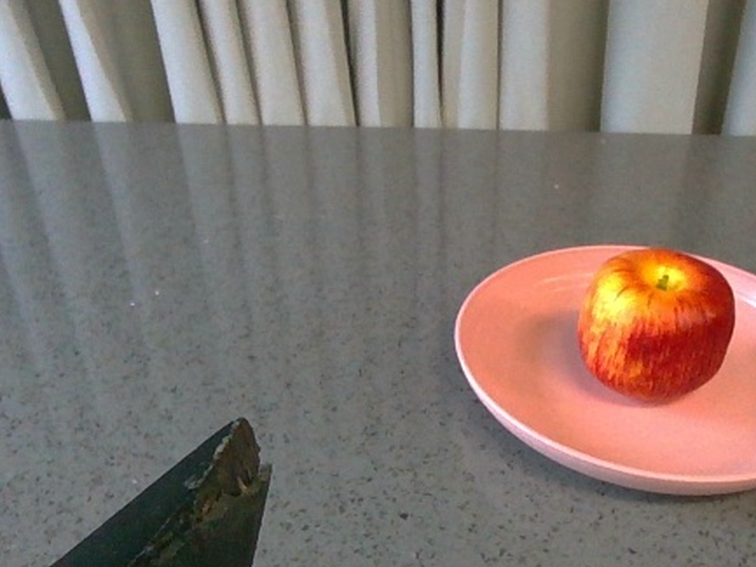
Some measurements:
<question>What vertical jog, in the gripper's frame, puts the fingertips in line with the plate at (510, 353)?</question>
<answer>14.8 centimetres down</answer>
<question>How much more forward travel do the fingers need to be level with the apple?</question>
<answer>17.6 centimetres</answer>
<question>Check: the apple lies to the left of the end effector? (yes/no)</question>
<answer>no</answer>
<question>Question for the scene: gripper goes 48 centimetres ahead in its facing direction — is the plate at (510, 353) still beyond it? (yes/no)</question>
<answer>no</answer>
